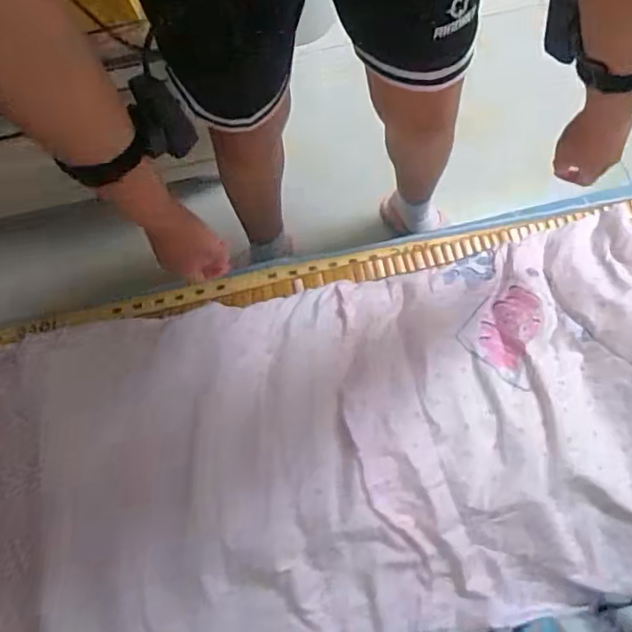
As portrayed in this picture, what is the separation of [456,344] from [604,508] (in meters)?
0.252

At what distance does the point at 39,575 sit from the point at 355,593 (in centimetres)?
37.6

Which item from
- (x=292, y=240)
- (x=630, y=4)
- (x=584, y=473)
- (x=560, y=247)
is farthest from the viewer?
(x=292, y=240)

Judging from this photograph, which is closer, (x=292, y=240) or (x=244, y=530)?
(x=244, y=530)

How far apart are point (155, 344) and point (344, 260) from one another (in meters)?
0.311

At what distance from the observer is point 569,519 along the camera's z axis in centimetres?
69.2

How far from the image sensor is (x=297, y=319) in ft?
2.629

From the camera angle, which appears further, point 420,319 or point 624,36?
point 420,319

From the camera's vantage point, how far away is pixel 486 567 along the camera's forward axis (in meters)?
0.713

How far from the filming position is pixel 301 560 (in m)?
0.726

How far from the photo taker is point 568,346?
71.8cm

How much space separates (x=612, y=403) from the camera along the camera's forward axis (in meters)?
0.687

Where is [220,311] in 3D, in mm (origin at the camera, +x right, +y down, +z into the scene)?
(-133, -14, 814)

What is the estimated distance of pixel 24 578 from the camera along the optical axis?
76.0 centimetres

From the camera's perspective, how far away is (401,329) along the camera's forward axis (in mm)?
773

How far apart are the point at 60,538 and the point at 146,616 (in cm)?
14.0

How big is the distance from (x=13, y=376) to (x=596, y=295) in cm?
78.6

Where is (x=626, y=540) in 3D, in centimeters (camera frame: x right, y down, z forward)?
(36.5, 25.4, 67.9)

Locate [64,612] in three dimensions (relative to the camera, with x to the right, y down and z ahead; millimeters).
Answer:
(-286, 331, 747)

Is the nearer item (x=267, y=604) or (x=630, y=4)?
(x=630, y=4)

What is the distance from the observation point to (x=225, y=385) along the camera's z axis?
2.528 feet

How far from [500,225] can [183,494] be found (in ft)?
2.014

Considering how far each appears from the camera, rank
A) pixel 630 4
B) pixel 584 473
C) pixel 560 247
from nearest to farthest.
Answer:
pixel 630 4
pixel 584 473
pixel 560 247
